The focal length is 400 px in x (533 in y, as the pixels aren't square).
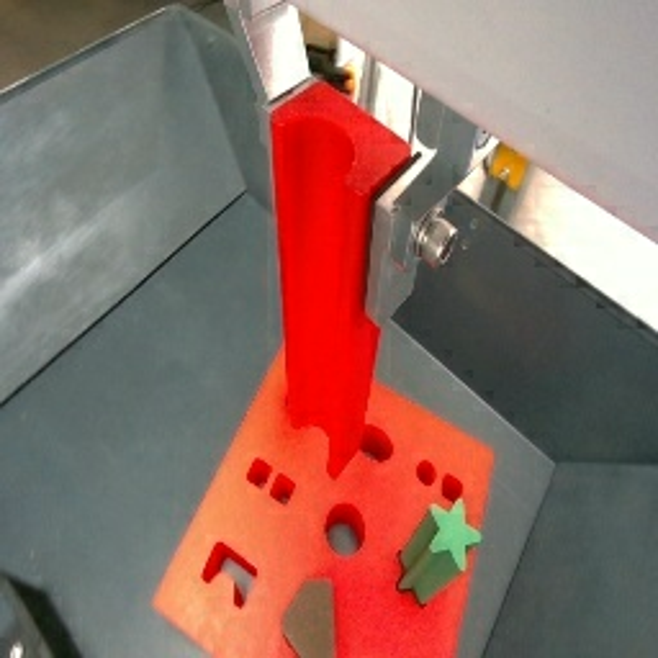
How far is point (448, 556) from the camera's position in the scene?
0.837 ft

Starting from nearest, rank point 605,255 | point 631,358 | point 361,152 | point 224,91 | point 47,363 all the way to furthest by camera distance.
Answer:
1. point 361,152
2. point 631,358
3. point 605,255
4. point 47,363
5. point 224,91

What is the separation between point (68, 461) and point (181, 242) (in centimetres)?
24.6

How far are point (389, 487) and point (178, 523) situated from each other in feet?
0.687

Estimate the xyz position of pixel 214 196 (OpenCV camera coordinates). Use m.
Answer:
(-0.154, -0.144, 0.579)

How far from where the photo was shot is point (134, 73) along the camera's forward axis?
1.692 feet

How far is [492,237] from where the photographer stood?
39.9cm

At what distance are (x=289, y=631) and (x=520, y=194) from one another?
37.8 cm

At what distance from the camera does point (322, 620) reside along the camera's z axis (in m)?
0.276

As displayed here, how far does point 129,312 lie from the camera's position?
50.5cm

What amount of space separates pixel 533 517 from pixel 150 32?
0.636 meters

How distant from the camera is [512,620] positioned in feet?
1.164

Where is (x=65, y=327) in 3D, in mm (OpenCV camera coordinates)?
(-304, -1, 472)

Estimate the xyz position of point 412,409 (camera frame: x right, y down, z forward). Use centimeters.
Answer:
(9.2, 6.1, 40.6)

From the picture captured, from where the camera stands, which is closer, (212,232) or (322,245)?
(322,245)

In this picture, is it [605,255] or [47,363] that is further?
[47,363]

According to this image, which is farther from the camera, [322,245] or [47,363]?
[47,363]

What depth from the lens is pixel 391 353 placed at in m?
0.492

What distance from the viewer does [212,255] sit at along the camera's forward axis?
551mm

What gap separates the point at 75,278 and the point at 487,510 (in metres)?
0.506

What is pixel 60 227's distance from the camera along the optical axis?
1.539ft

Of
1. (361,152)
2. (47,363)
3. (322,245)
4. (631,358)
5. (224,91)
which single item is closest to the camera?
(361,152)

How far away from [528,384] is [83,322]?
515 millimetres
